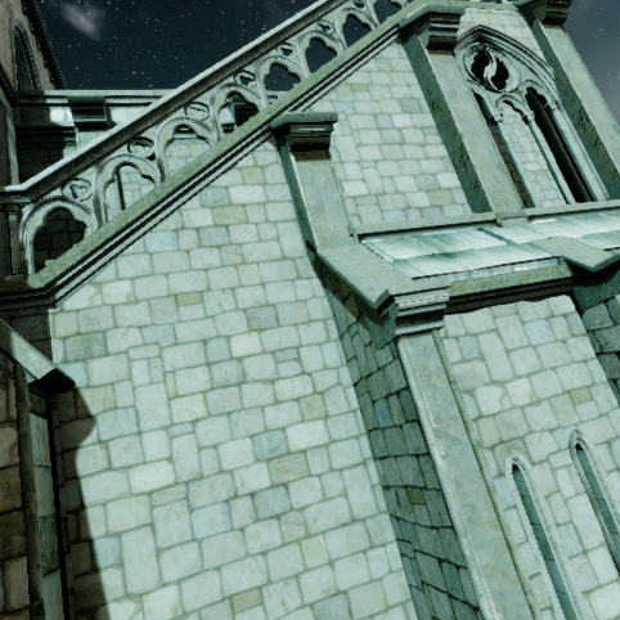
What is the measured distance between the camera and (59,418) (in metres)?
4.60

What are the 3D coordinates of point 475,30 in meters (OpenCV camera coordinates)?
(3.43, -5.79, 9.00)

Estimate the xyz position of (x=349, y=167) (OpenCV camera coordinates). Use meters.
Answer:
(0.65, -2.34, 7.01)

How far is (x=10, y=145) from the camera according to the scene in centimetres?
797

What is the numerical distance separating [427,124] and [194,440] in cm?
682

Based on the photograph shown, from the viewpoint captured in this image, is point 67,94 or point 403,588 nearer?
point 403,588

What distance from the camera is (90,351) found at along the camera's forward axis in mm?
4958

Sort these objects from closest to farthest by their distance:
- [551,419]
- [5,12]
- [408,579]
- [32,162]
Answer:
[408,579] → [551,419] → [32,162] → [5,12]

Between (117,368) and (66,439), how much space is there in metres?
0.94

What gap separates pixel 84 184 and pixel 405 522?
235 inches

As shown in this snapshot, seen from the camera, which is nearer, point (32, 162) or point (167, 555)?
point (167, 555)

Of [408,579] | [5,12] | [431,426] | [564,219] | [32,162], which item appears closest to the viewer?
[431,426]

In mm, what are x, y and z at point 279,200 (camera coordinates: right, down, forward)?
(-469, -1665, 6435)

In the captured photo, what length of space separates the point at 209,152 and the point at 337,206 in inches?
81.0

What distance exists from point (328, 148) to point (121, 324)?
3949 mm

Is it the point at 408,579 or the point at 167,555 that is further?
the point at 408,579

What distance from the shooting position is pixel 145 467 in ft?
15.1

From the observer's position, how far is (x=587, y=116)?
846cm

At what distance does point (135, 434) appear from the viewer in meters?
4.72

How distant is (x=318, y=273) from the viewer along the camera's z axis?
6.11 metres

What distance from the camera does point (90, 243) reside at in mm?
5265

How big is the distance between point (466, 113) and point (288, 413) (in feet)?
20.1

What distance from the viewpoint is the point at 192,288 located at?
18.2ft
